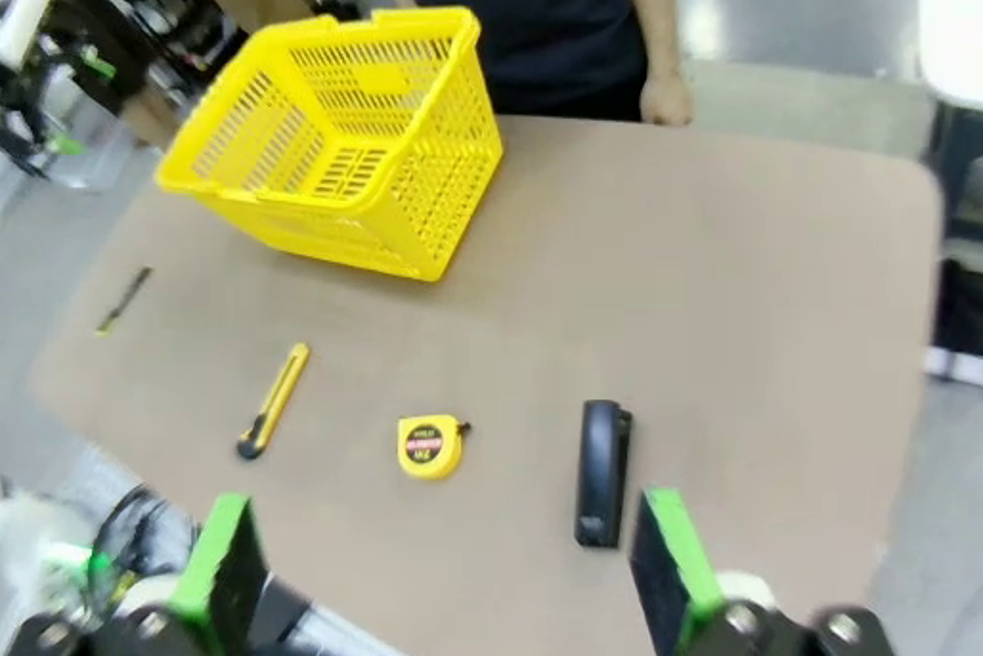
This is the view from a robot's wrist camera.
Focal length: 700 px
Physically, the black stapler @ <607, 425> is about 11.3 centimetres in length.
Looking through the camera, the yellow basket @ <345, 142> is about 93.3 centimetres away.
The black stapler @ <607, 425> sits 52.4 centimetres from the camera.
